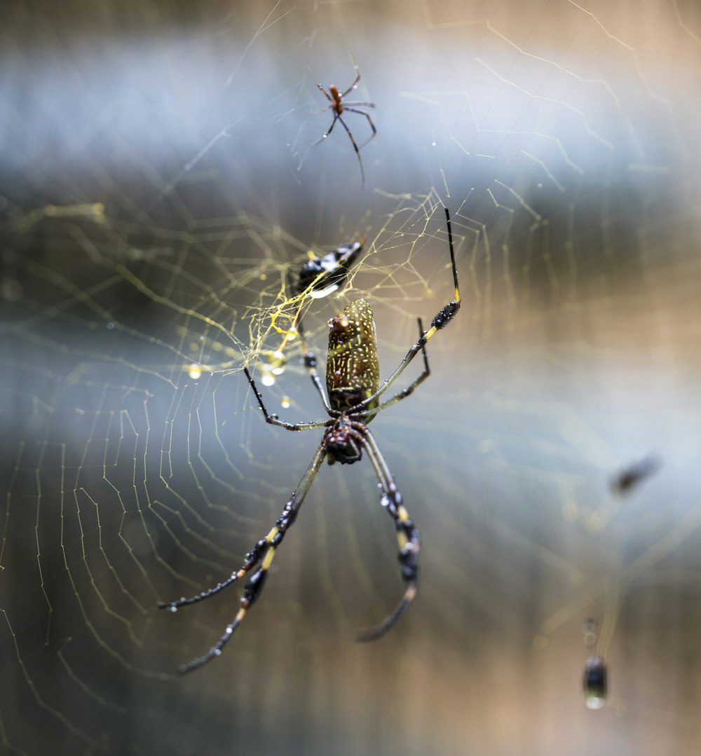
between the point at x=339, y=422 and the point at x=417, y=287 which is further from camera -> The point at x=417, y=287.
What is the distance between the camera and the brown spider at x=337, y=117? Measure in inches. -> About 5.4 inches.
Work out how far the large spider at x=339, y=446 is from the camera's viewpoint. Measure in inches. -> About 4.8 inches.
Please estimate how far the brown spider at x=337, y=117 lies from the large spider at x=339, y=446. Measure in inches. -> About 2.6 inches.
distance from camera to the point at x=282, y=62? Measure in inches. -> About 7.3 inches.
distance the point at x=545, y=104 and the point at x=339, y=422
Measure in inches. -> About 4.4 inches.
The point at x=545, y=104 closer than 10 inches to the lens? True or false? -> True.
